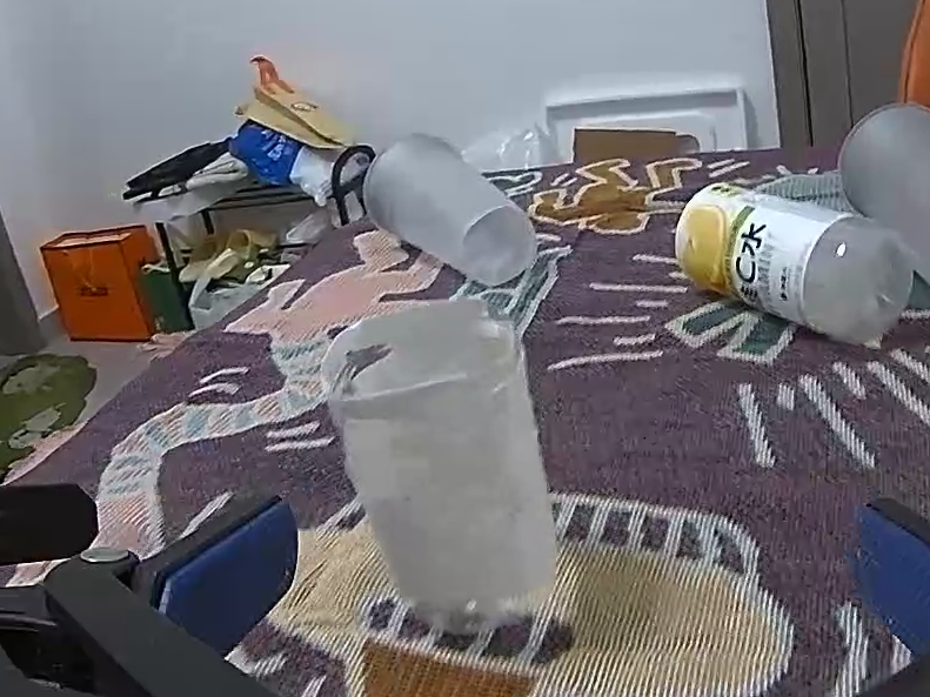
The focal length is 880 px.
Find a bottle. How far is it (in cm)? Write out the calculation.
Location: (813, 266)
Opposite edges: (772, 313), (814, 206)
Apparent size = √((814 − 772)² + (313 − 206)²) = 115 px
True size ≈ 5.8 cm
Distance = focal length × true size / apparent size = 880 × 5.8 / 115 = 44.4 cm
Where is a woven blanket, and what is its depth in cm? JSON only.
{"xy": [715, 447], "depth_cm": 37.4}
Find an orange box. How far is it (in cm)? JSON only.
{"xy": [87, 266], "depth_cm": 238.6}
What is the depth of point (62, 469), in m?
0.43
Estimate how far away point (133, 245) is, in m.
2.31
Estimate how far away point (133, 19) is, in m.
2.17
